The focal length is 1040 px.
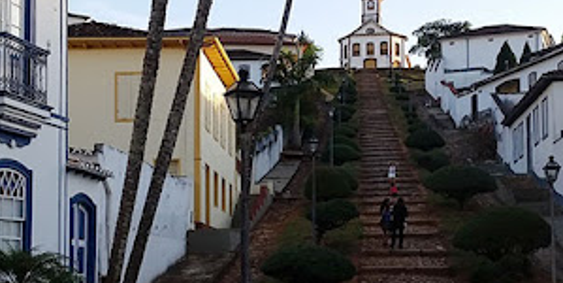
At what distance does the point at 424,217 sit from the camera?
32.9 metres

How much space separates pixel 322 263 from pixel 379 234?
8.67 m

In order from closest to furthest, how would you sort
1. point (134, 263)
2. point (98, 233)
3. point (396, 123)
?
1. point (134, 263)
2. point (98, 233)
3. point (396, 123)

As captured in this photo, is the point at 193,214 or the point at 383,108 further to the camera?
the point at 383,108

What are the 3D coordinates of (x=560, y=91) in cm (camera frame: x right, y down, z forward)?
(975, -175, 3596)

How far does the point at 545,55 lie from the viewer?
2247 inches

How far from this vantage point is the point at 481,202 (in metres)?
34.5

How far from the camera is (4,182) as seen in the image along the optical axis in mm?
16095

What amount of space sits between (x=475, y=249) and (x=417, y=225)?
314 inches

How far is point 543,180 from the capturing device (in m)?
37.6

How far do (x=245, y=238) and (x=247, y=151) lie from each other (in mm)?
1250

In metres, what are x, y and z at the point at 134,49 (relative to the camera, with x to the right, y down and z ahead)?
(-4.02, -2.51, 28.96)

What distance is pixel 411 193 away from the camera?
37.7 meters

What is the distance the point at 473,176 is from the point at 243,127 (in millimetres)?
20932

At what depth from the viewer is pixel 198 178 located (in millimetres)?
29770

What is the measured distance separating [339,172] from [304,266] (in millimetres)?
11354

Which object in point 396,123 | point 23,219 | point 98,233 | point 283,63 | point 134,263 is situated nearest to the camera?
point 134,263

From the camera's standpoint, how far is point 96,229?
2055 cm

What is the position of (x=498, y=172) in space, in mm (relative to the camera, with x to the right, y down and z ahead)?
(9037, 1295, 42994)

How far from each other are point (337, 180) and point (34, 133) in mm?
17187

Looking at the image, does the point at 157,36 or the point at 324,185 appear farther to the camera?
the point at 324,185

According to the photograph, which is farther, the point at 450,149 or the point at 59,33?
the point at 450,149

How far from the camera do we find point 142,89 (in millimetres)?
8441
